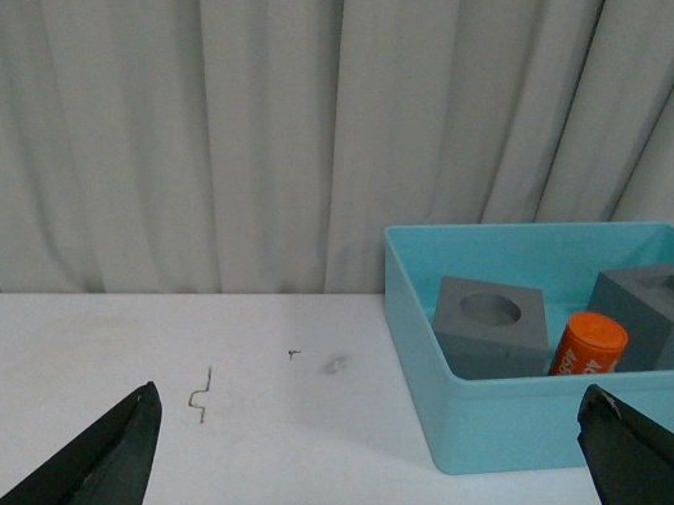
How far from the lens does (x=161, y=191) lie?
20.63 inches

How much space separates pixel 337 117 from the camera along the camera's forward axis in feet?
1.600

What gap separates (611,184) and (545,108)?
12.5 centimetres

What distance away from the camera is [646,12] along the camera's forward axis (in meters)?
0.466

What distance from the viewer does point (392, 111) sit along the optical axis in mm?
489

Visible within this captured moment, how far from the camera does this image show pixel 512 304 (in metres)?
0.450

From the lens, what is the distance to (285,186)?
531mm

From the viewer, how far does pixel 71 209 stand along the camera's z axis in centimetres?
53.6

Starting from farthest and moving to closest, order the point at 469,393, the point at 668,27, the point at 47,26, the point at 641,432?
the point at 668,27 → the point at 47,26 → the point at 469,393 → the point at 641,432

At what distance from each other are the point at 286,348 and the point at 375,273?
14.3cm

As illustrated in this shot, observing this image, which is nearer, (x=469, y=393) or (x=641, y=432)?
(x=641, y=432)

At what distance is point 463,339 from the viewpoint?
0.408 metres

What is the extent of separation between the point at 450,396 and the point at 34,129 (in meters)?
0.451

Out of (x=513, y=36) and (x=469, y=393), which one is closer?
(x=469, y=393)

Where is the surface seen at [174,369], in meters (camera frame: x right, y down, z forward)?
(-0.157, 0.113, 0.485)

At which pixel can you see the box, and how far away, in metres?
[507,421], 0.357 metres

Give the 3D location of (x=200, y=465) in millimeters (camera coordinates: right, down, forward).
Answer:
(-107, 167, 388)

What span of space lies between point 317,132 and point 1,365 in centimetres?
38.3
